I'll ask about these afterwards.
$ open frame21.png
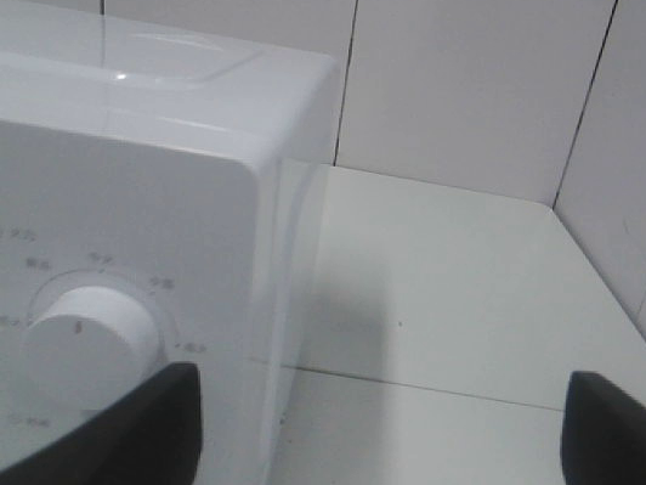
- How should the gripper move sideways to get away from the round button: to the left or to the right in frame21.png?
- Right.
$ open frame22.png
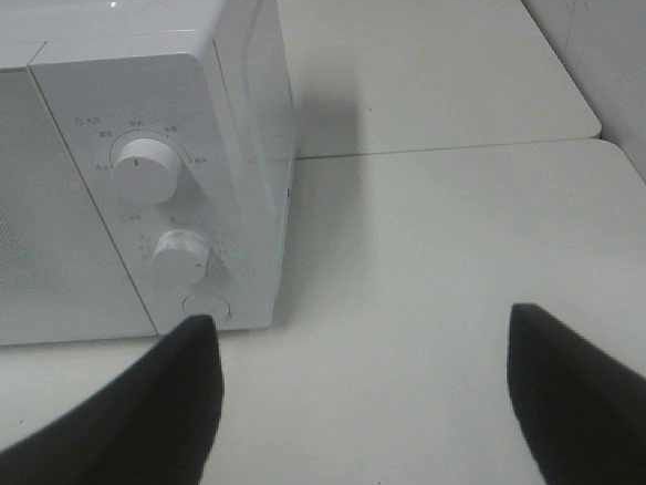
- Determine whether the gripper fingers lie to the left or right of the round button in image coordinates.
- Right.
